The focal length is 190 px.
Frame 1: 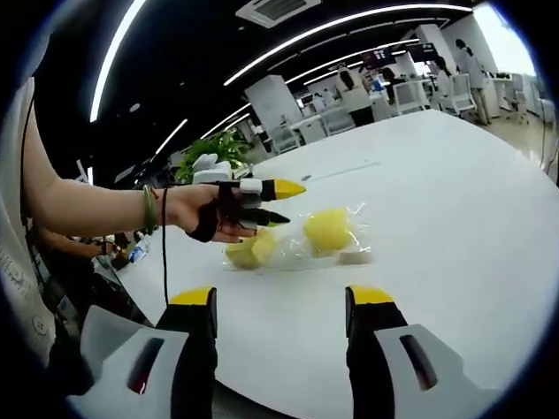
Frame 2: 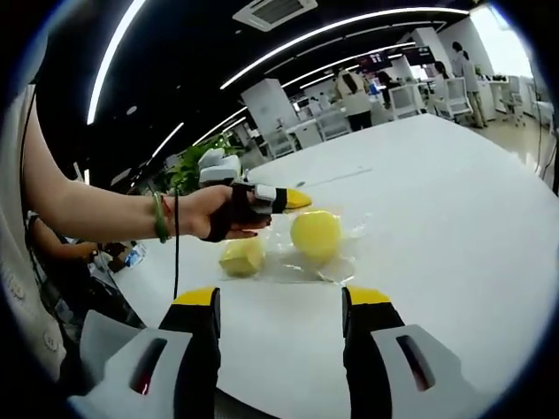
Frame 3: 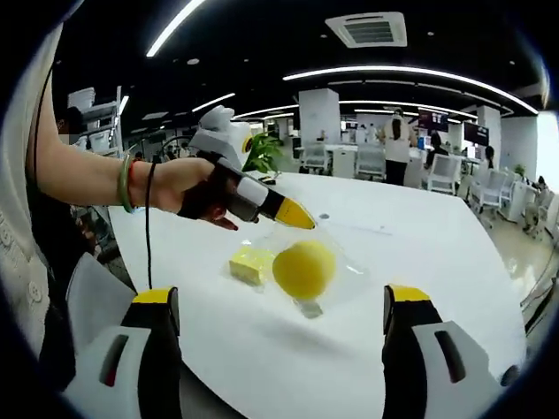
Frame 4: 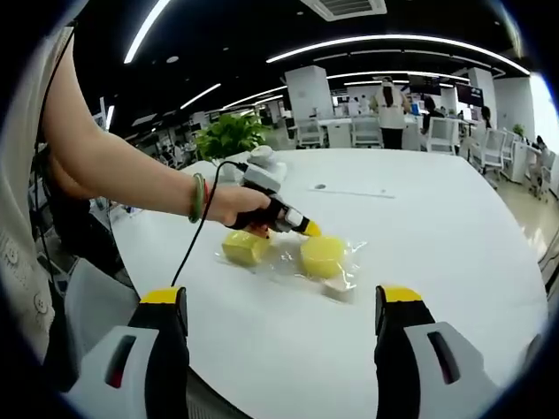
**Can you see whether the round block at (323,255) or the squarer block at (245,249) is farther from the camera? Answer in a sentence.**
Between the squarer block at (245,249) and the round block at (323,255), the one that lies farther from the camera is the squarer block.

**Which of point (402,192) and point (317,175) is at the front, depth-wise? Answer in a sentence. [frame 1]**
Measured from the camera, the closer of point (402,192) and point (317,175) is point (402,192).

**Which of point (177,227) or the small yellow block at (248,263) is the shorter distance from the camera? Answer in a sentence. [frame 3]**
Comparing point (177,227) with the small yellow block at (248,263), the nearer to the camera is the small yellow block at (248,263).

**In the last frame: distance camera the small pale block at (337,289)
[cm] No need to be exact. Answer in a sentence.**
By my estimate, the small pale block at (337,289) is 26 cm from the camera.

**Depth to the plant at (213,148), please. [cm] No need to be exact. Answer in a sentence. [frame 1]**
Looking through the camera, the plant at (213,148) is about 80 cm away.

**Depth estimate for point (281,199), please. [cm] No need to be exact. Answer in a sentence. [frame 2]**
By my estimate, point (281,199) is 29 cm from the camera.

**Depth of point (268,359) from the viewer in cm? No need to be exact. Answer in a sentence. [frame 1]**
The depth of point (268,359) is 17 cm.

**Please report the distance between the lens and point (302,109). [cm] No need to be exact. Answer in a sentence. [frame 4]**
The distance from the camera to point (302,109) comes out to 467 cm.

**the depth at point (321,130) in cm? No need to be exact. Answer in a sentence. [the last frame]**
The camera sees point (321,130) at a depth of 310 cm.

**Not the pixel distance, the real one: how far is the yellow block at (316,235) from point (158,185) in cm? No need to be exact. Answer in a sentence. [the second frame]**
Taking depth into account, the yellow block at (316,235) and point (158,185) are 635 cm apart.

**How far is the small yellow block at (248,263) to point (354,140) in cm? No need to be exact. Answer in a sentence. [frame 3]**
From the small yellow block at (248,263) to point (354,140) it is 554 cm.

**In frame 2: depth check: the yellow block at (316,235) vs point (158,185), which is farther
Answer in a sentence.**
Comparing point (158,185) and the yellow block at (316,235), the more distant object is point (158,185).

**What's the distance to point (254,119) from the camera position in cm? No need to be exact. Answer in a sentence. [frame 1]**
Point (254,119) lies at roughly 507 cm from the camera.

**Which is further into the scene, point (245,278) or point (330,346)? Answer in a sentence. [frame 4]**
Of point (245,278) and point (330,346), the one with the larger depth is point (245,278).

